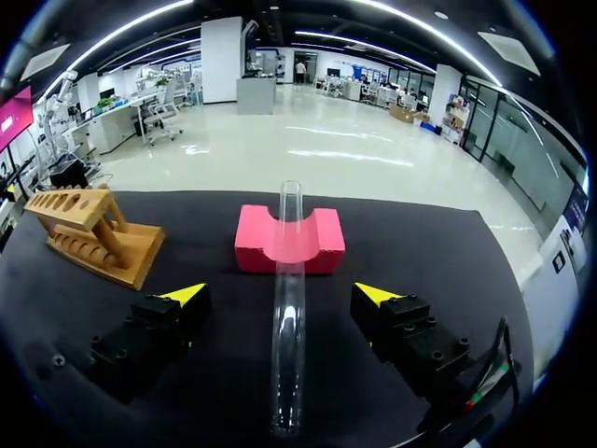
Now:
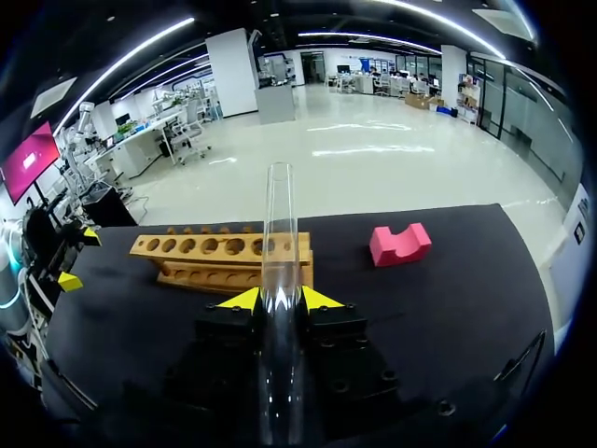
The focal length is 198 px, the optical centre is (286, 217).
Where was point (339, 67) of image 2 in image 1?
[329, 70]
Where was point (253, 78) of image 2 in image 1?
[239, 68]
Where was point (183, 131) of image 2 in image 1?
[159, 111]
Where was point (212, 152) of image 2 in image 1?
[183, 136]
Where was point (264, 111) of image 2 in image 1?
[242, 102]
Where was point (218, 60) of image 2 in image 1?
[209, 45]
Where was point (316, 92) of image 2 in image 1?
[302, 92]
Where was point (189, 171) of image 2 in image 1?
[158, 152]
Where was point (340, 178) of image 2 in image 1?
[304, 177]
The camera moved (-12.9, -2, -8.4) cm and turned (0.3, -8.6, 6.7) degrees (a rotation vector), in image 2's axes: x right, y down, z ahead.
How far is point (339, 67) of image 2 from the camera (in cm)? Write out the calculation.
Match in image 1: (329, 70)
Lens distortion: too large to triangulate
Depth: about 489.5 cm
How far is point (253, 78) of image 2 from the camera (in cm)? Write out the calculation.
Match in image 1: (239, 68)
Lens distortion: too large to triangulate
Depth: about 375.4 cm
